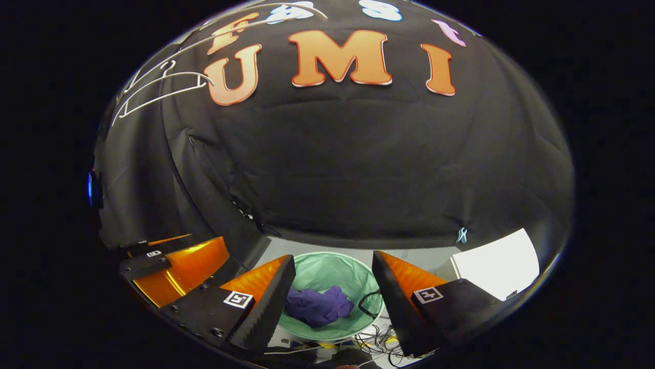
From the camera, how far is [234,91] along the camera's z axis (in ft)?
1.571

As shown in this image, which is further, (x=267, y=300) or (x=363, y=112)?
(x=363, y=112)

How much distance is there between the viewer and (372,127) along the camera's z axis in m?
0.587

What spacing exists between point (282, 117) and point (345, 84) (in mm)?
280

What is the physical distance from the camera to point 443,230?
3.027 ft

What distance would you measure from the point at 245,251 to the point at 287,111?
3.184ft

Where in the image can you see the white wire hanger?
[154, 90]

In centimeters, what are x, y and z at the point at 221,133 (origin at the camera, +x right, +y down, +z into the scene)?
(-49.7, -28.5, 59.3)

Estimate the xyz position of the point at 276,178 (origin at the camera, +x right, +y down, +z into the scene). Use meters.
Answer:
(-0.248, -0.051, 0.733)

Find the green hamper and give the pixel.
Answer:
[327, 268]

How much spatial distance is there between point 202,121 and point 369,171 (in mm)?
824

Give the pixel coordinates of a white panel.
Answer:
(496, 264)

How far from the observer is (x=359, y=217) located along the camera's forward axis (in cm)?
85.2

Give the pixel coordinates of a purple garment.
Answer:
(319, 306)

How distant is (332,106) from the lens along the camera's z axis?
0.545m

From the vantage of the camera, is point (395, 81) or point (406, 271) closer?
point (406, 271)

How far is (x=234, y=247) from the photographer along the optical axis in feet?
2.774

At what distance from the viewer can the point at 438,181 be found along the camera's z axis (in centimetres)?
71.3

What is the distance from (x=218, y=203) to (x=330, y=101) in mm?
856

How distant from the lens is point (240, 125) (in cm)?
57.5

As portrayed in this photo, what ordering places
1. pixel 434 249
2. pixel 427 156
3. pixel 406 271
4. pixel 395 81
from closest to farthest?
1. pixel 406 271
2. pixel 395 81
3. pixel 427 156
4. pixel 434 249
